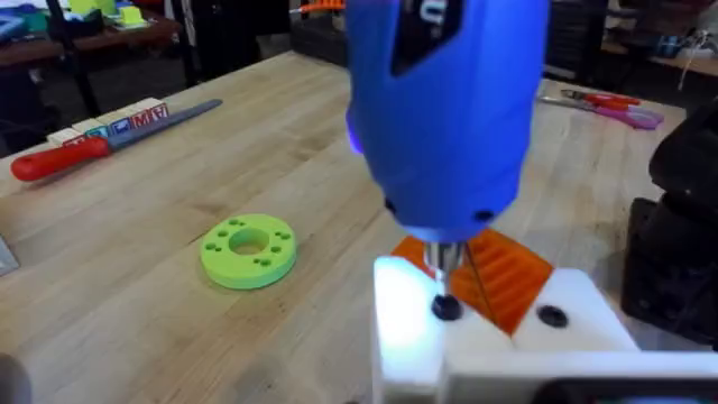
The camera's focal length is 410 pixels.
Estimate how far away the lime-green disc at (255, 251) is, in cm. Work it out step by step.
True size ≈ 8.6 cm
Endpoints: (201, 251), (295, 251)
Apparent size = 295 - 201 = 94 px
Depth = focal length * true size / apparent size = 410 * 8.6 / 94 = 37.5 cm
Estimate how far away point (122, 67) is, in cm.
324.8
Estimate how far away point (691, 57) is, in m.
1.553
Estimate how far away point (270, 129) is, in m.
0.616
